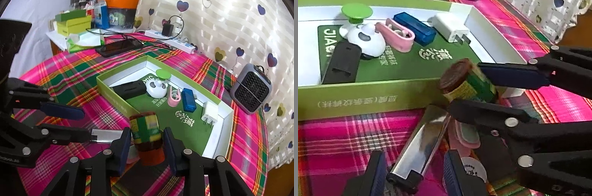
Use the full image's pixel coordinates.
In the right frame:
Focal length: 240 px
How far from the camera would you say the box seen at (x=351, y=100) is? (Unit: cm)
~16.2 centimeters.
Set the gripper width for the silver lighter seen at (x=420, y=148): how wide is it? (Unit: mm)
~22 millimeters.
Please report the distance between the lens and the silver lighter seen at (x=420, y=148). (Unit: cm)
~16.5 centimeters.
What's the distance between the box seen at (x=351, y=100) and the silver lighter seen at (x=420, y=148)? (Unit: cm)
~5.9 centimeters.
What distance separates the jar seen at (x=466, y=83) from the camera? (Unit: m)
~0.153 meters.
